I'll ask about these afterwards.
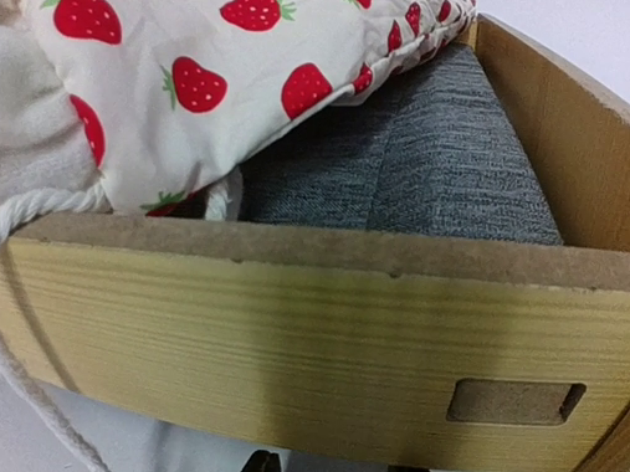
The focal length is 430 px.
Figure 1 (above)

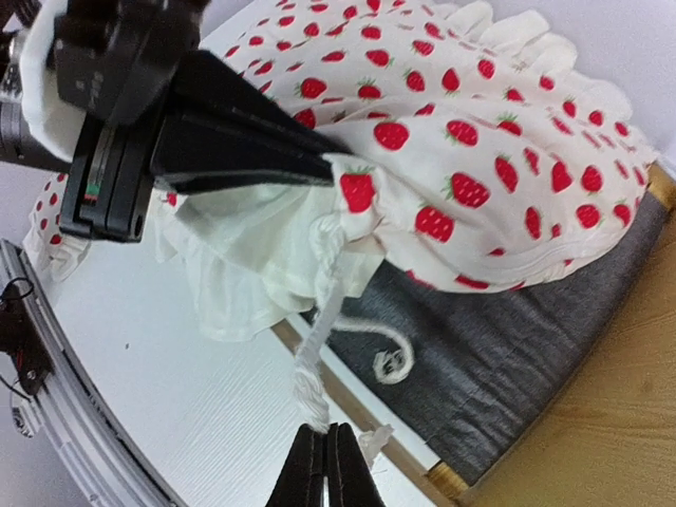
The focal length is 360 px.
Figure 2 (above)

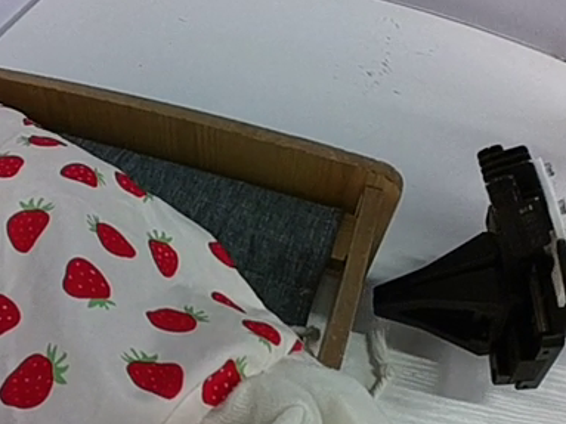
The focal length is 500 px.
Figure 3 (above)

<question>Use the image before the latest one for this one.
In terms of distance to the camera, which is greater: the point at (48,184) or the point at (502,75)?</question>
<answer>Comparing the point at (48,184) with the point at (502,75), the object at greater depth is the point at (48,184).</answer>
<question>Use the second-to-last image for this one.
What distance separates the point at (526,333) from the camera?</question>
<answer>The point at (526,333) has a depth from the camera of 25.5cm.</answer>
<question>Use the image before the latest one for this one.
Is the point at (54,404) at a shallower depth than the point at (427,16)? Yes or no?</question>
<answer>no</answer>
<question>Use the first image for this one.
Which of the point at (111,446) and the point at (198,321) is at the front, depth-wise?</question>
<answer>Measured from the camera, the closer of the point at (111,446) and the point at (198,321) is the point at (198,321).</answer>
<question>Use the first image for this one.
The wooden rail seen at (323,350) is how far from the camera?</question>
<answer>The camera sees the wooden rail seen at (323,350) at a depth of 6.5cm.</answer>
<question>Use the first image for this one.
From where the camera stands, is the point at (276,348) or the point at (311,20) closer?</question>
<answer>Of the point at (276,348) and the point at (311,20), nearest the camera position is the point at (276,348).</answer>
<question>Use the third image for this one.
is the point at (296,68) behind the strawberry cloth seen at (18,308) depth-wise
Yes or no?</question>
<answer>yes</answer>
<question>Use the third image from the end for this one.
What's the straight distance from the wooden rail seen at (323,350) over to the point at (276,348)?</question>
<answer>The distance of the wooden rail seen at (323,350) from the point at (276,348) is about 0.8cm.</answer>
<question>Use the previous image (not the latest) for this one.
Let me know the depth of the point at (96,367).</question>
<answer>The point at (96,367) sits 39.2cm from the camera.</answer>
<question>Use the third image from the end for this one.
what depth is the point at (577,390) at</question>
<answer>The point at (577,390) has a depth from the camera of 6.1cm.</answer>
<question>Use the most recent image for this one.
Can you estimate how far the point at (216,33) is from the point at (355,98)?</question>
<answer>A straight line from the point at (355,98) to the point at (216,33) would be 16.2cm long.</answer>
